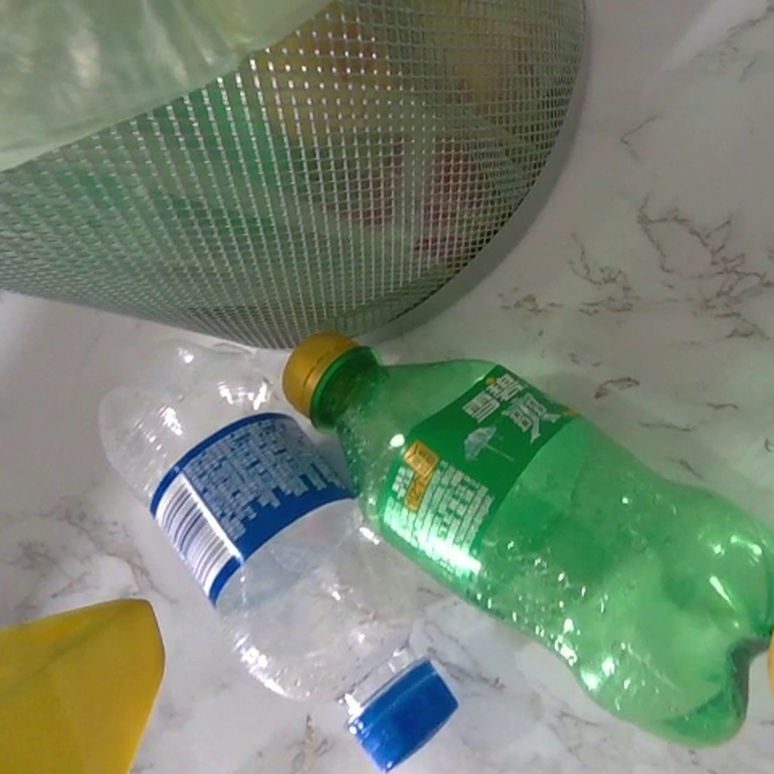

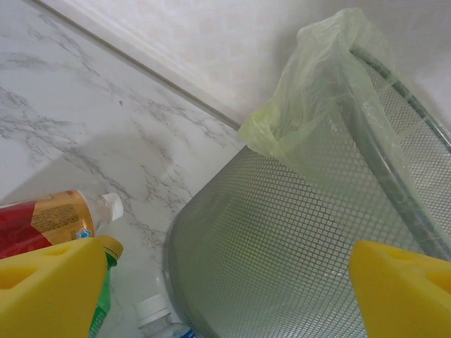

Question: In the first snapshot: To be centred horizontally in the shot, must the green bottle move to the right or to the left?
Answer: Left

